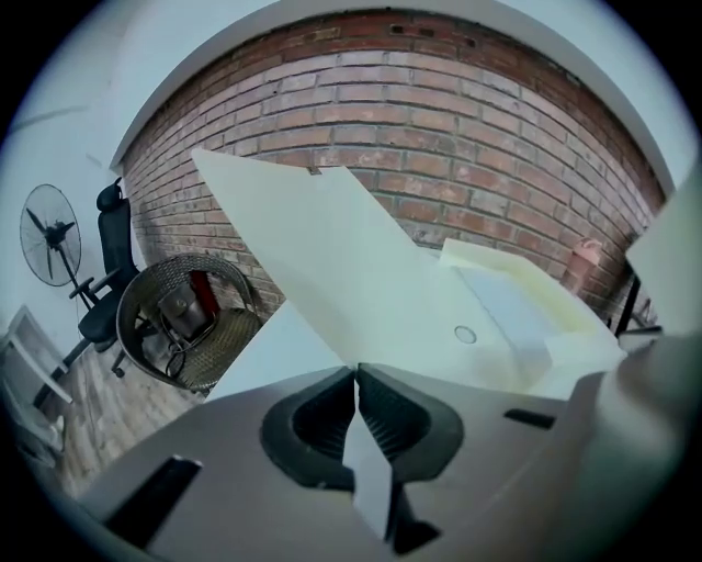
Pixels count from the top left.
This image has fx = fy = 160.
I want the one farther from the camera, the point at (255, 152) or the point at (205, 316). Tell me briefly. Farther: the point at (205, 316)
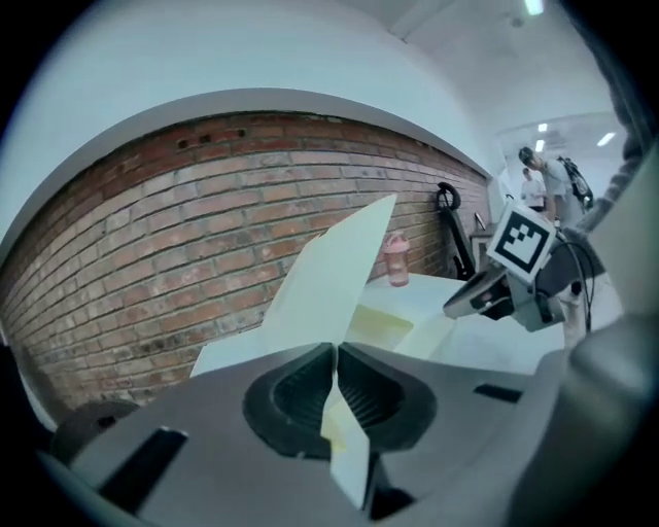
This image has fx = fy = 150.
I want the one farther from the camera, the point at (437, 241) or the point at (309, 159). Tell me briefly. Farther: the point at (437, 241)
